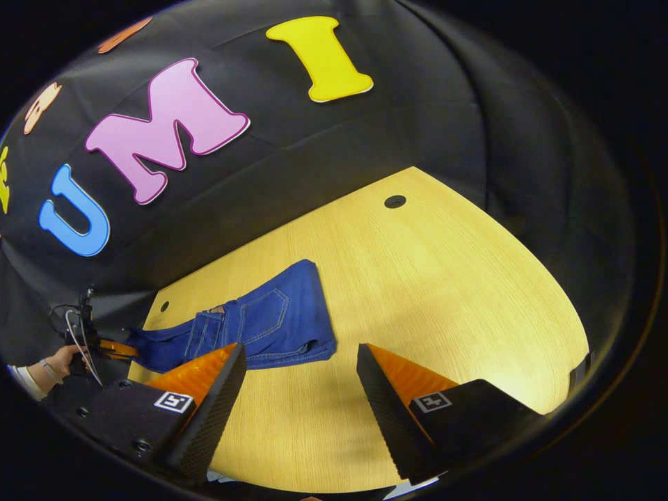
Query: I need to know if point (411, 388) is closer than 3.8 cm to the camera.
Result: No.
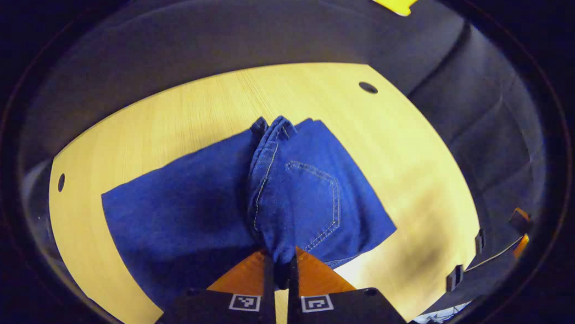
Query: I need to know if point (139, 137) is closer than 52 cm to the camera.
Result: Yes.
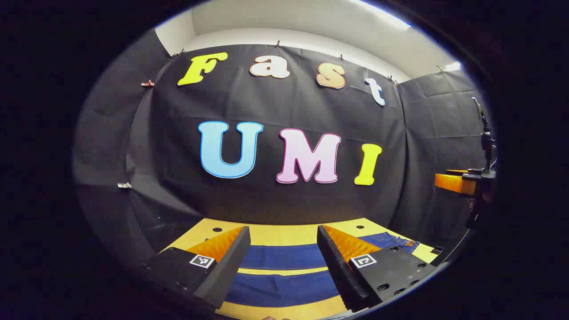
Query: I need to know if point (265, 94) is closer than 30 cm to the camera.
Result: No.
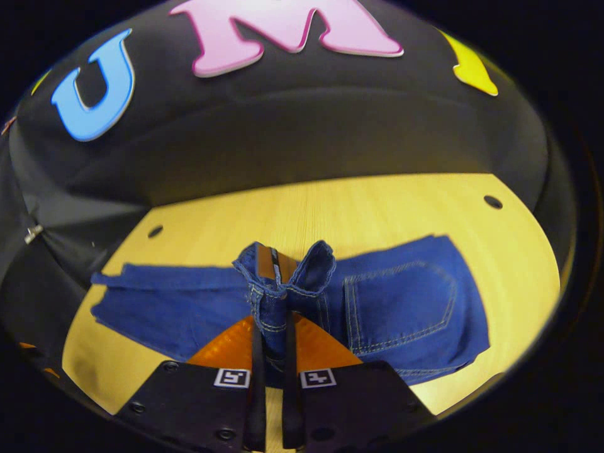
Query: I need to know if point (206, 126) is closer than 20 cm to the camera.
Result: No.
